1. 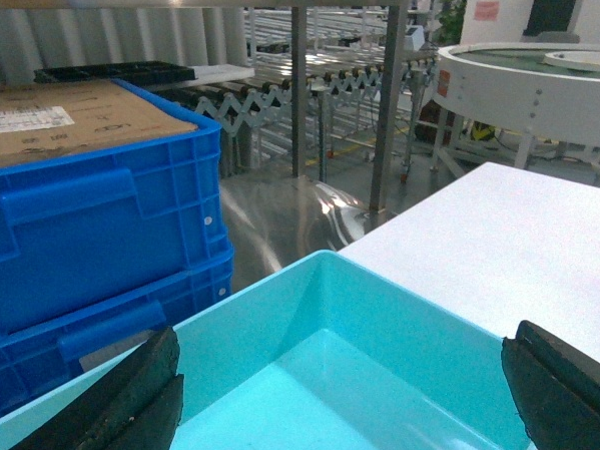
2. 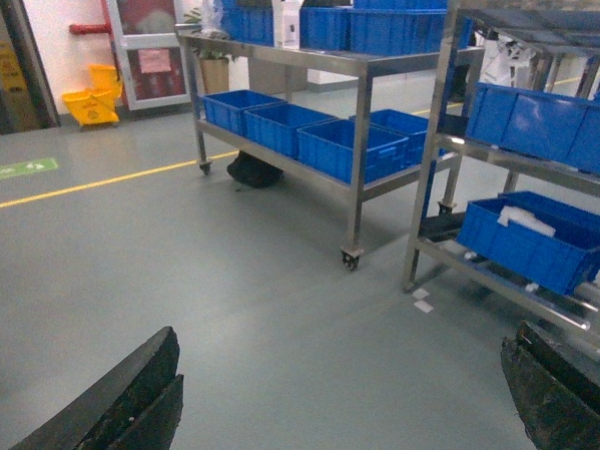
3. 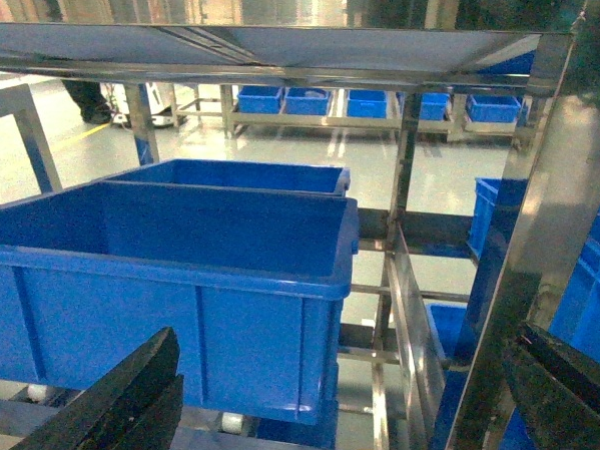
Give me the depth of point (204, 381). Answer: 40.8cm
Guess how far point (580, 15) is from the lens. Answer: 16.6cm
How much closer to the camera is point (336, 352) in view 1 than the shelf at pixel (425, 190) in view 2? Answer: 104.4cm
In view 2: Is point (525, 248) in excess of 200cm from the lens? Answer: no
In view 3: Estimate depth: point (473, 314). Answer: 27.6cm
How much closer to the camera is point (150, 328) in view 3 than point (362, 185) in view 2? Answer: 125.4cm
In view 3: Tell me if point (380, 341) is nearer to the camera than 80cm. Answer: no
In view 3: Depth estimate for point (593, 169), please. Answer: 19.7cm
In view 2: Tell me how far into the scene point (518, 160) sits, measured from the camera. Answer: 116.2cm
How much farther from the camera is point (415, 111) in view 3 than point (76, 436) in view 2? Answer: 85.9cm
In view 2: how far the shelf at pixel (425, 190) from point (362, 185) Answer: 27.8cm
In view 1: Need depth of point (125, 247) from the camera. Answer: 42.5cm
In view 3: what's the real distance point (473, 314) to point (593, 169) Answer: 12.2cm
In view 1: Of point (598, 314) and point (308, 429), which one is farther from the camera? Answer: point (598, 314)
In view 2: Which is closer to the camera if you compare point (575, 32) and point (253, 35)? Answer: point (575, 32)
